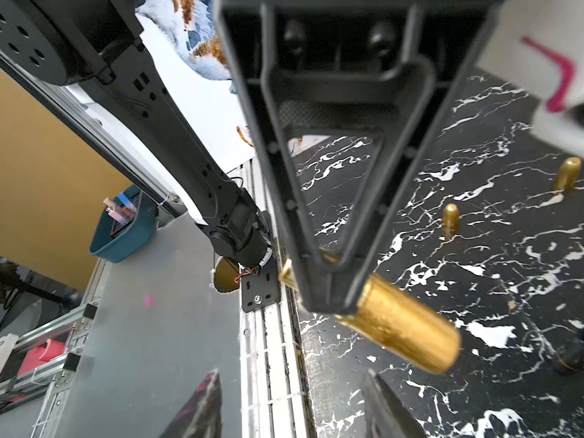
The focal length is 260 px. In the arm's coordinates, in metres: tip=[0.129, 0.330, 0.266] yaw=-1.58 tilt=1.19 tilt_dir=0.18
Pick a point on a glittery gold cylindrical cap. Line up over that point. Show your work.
Glittery gold cylindrical cap: pixel (403, 324)
Going straight down, the gripper lands at: (395, 437)
Error right in the picture ≈ 0.042 m
Error up in the picture ≈ 0.009 m
Picture right, in the arm's axes = (cos(yaw), sin(yaw)) = (cos(-1.58), sin(-1.58)) = (-0.009, -1.000)
Picture up, in the arm's axes = (-sin(yaw), cos(yaw)) = (1.000, -0.009)
Move = error right × picture right + error up × picture up = 0.042 × (-0.009, -1.000) + 0.009 × (1.000, -0.009) = (0.009, -0.042) m
Target = tip + move = (0.129, 0.330) + (0.009, -0.042) = (0.138, 0.288) m
Length of the move = √(0.009² + (-0.042)²) = 0.043 m
Lined up before the move (within 0.02 m)? 0.043 ≥ 0.02, so no
